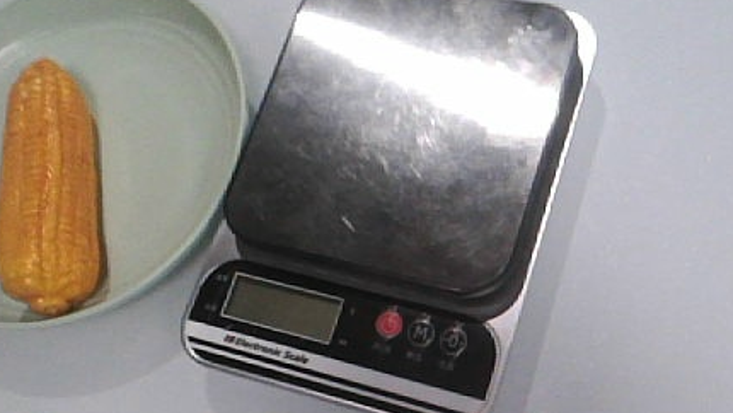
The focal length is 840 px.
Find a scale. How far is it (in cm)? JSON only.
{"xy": [387, 200], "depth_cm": 36.3}
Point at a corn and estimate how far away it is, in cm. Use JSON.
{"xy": [46, 238], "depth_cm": 38.5}
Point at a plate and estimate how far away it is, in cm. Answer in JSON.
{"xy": [152, 62], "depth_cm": 45.7}
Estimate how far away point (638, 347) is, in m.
0.356
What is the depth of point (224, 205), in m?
0.381
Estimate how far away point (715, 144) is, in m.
0.382
